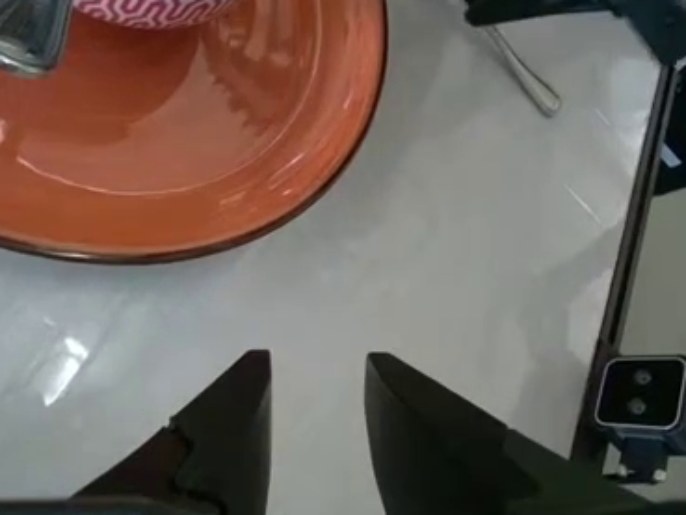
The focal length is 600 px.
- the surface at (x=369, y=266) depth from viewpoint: 29.7 cm
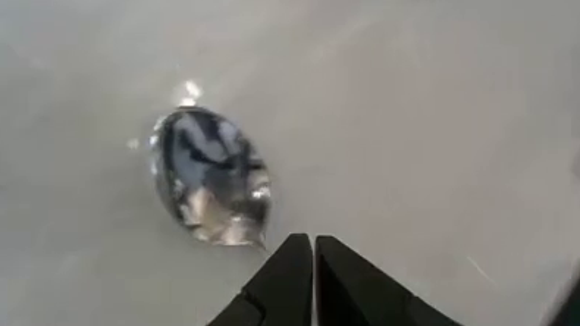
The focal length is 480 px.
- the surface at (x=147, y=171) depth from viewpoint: 17.2 cm
